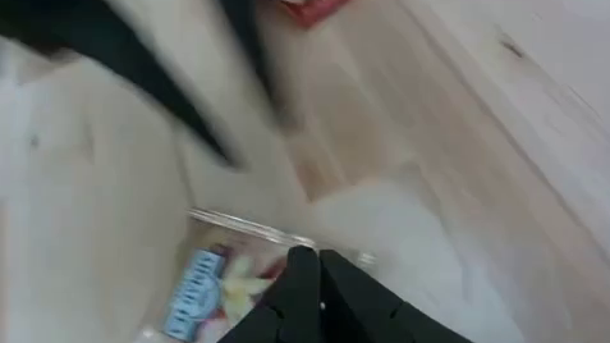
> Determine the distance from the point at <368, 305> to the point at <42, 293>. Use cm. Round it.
15 cm
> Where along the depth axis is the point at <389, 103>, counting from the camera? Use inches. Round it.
7 in
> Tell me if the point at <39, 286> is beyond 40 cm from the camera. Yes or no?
no
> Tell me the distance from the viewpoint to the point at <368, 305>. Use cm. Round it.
7 cm
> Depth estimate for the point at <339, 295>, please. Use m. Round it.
0.08 m
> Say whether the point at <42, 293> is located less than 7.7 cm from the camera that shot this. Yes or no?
no
